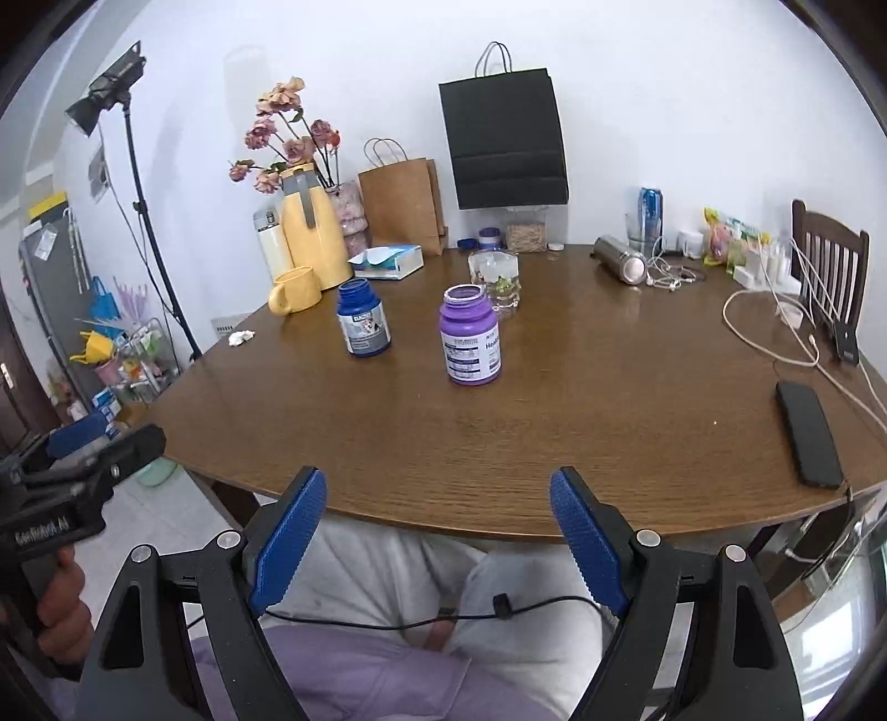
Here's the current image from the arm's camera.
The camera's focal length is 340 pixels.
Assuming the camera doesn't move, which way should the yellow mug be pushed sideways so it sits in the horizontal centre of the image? right
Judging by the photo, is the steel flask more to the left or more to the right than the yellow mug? right
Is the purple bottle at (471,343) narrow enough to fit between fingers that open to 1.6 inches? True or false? false
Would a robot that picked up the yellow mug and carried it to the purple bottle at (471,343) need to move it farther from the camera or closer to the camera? closer
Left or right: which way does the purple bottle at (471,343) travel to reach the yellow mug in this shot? left
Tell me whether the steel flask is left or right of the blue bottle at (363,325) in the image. right
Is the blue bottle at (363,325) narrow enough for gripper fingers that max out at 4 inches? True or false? true
